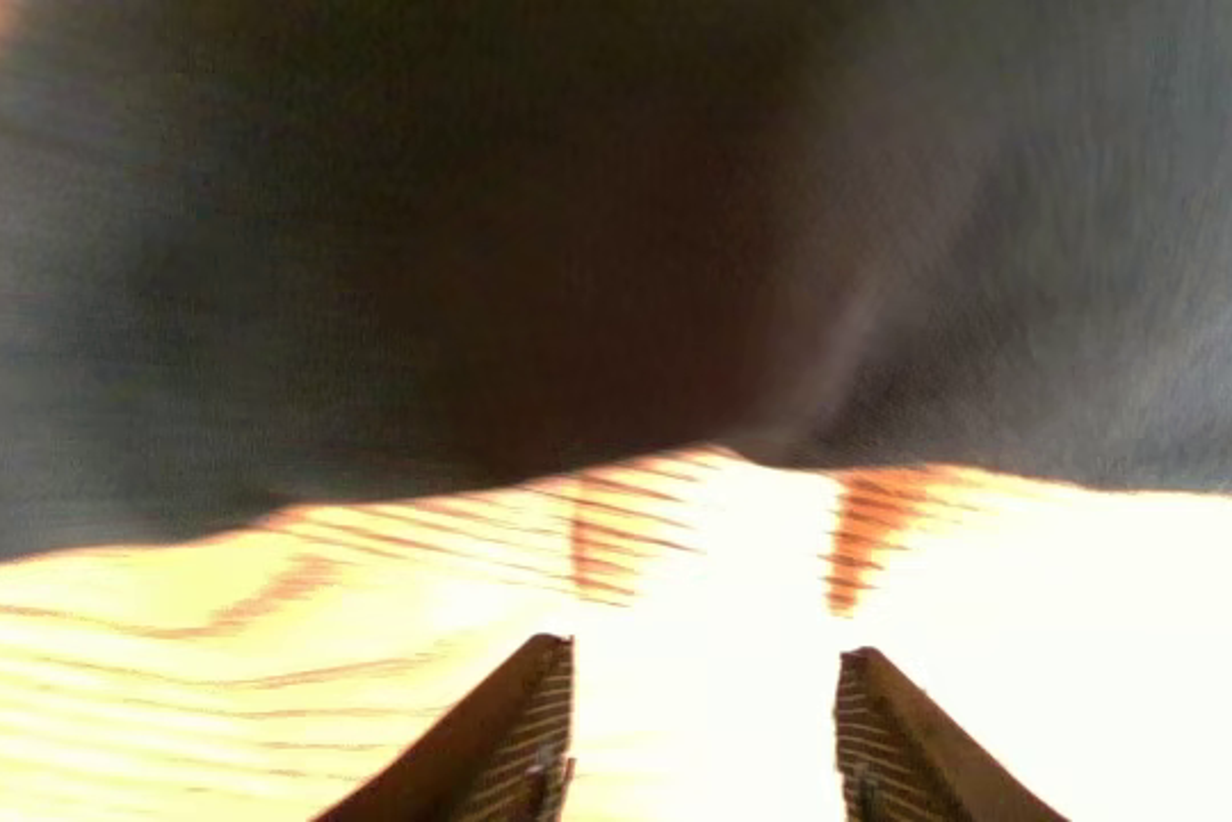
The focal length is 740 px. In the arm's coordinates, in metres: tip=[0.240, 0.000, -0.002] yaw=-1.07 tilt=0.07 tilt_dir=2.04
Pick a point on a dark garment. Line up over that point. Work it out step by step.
Dark garment: pixel (425, 247)
Going straight down, the gripper lands at: (708, 617)
Error right in the image ~ -0.032 m
Error up in the image ~ 0.052 m
Image right, in the arm's axes = (cos(yaw), sin(yaw)) = (cos(-1.07), sin(-1.07)) = (0.480, -0.877)
Image up, in the arm's axes = (-sin(yaw), cos(yaw)) = (0.877, 0.480)
Move = error right * image right + error up * image up = -0.032 * (0.480, -0.877) + 0.052 * (0.877, 0.480) = (0.030, 0.053) m
Goal = tip + move = (0.240, 0.000) + (0.030, 0.053) = (0.270, 0.053) m
Length of the move = sqrt(0.030**2 + 0.053**2) = 0.061 m
Lined up to begin with (within 0.02 m)? 0.061 >= 0.02, so no
